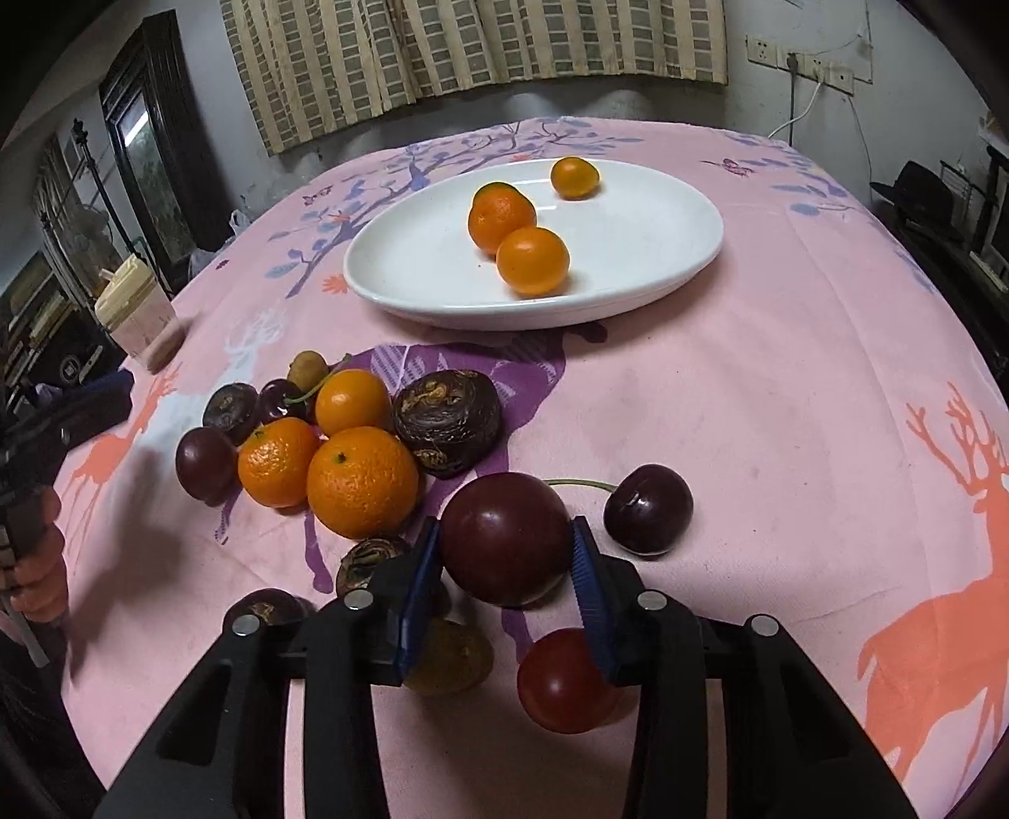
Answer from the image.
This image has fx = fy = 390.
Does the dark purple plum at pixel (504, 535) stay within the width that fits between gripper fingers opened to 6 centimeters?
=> yep
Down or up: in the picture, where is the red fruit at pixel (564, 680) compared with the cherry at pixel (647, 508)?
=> down
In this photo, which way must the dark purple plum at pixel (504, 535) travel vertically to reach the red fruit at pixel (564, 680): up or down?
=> down
